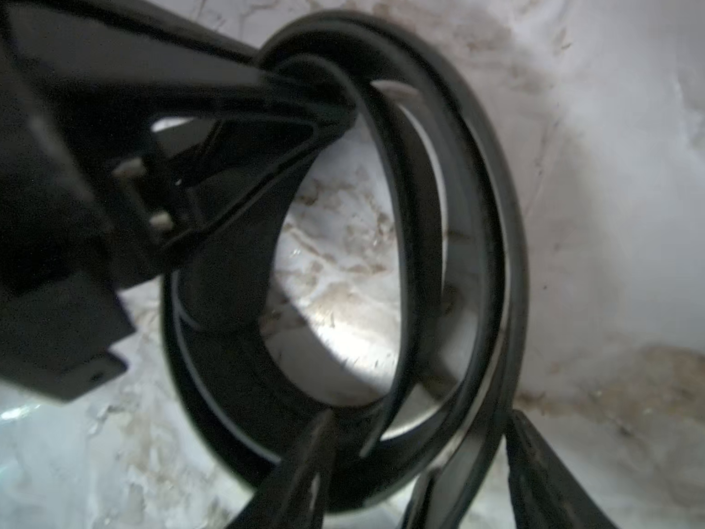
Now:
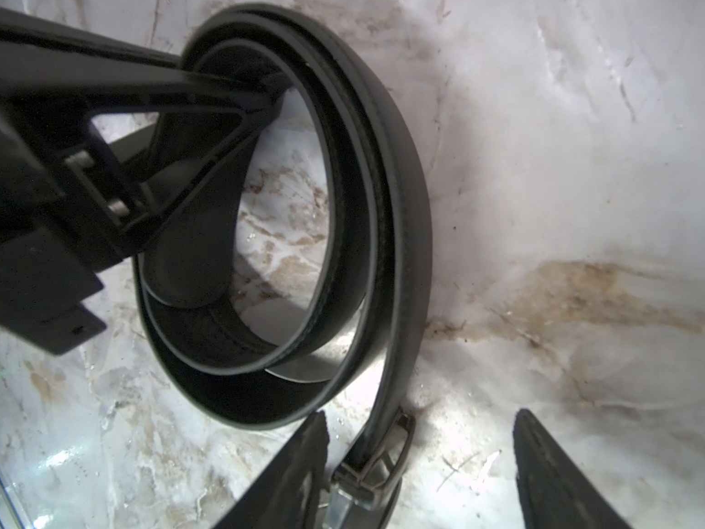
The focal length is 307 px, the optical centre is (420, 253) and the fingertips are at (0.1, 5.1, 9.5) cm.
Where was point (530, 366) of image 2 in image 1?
[616, 455]
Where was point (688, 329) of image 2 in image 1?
out of view
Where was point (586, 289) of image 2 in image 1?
[696, 383]
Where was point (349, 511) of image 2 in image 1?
out of view
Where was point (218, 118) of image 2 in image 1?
[287, 127]
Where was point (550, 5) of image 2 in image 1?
[694, 60]
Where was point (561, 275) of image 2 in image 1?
[668, 362]
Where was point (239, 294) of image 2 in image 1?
[272, 313]
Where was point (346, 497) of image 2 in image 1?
out of view
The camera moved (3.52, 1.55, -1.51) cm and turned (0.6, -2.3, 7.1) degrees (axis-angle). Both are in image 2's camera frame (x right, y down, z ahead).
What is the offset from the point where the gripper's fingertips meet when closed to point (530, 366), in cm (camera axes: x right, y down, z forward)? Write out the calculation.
In image 1: (616, 455)
Lens distortion: small
Without the rotation = (616, 455) rotated by (-0.6, 2.3, -7.1) degrees = (660, 438)
Disparity in x = 660 - 530 = 130 px
Pixels from centre = 660 - 420 = 240 px
Depth = (focal length · move right - pixels from centre · move ahead) / disparity = (307 · 3.52 - 240 · (-1.51)) / 130 = (1080.64 - (-362.4)) / 130 = 1443.04 / 130 = 11.1 cm
Right of the camera ≈ 4.0 cm
Down from the camera ≈ 3.8 cm
Offset = (right, down, depth) - fingertips = (4.0, 3.8, 11.1) - (0.1, 5.1, 9.5) = (3.9, -1.3, 1.6) cm
Is that point where the fingertips would close? no
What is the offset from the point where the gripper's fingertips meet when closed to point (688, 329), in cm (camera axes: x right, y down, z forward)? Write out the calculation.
In image 1: out of view, so can't triangulate
Depth by eye ≈ 9.6 cm
Right of the camera ≈ 8.4 cm
Down from the camera ≈ 2.2 cm
Offset = (right, down, depth) - fingertips = (8.4, 2.2, 9.6) - (0.1, 5.1, 9.5) = (8.3, -2.9, 0.1) cm
Is that point where the fingertips would close? no
